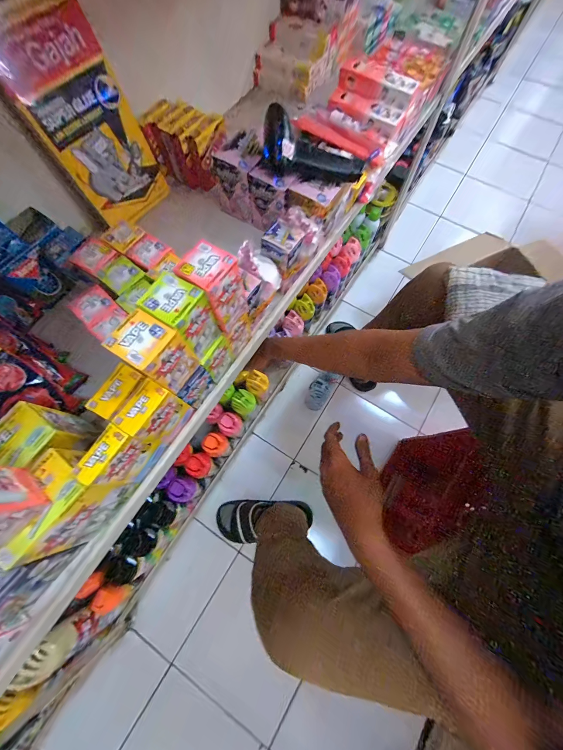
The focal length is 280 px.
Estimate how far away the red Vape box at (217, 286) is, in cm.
34.1
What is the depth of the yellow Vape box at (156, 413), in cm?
36.2
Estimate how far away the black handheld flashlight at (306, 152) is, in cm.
43.6
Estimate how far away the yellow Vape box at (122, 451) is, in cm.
34.1
